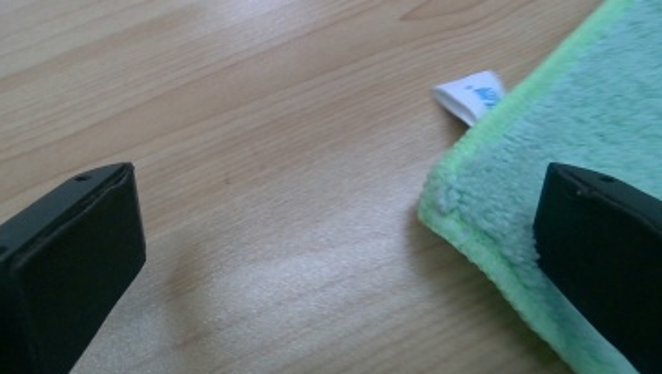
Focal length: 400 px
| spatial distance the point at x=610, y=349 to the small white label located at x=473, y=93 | 7.7 cm |
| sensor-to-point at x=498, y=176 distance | 9.5 cm |
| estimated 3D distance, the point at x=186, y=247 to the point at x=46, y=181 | 5.1 cm |
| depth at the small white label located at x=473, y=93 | 12.7 cm |
